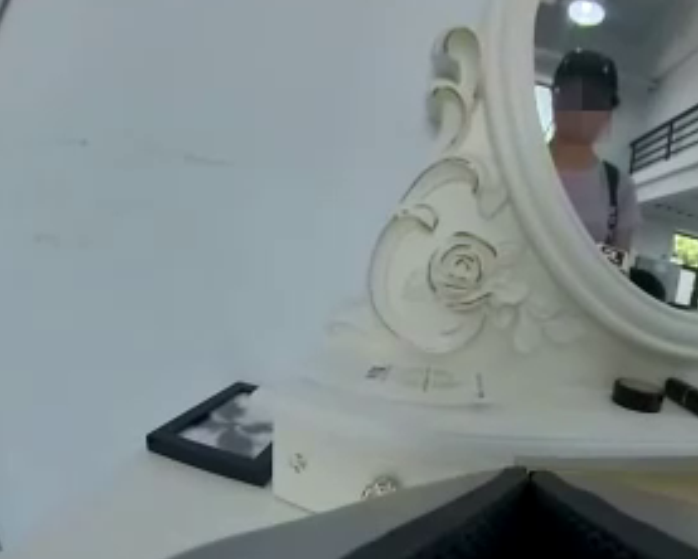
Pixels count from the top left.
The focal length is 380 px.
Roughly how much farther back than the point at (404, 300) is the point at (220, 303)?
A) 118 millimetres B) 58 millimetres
A)
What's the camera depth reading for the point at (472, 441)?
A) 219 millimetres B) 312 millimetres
A)
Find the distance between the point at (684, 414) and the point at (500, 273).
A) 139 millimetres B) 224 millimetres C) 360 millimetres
B)
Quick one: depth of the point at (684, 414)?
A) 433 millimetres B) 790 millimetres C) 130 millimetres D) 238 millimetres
D)
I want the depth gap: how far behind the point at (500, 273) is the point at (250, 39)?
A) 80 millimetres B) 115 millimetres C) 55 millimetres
B)
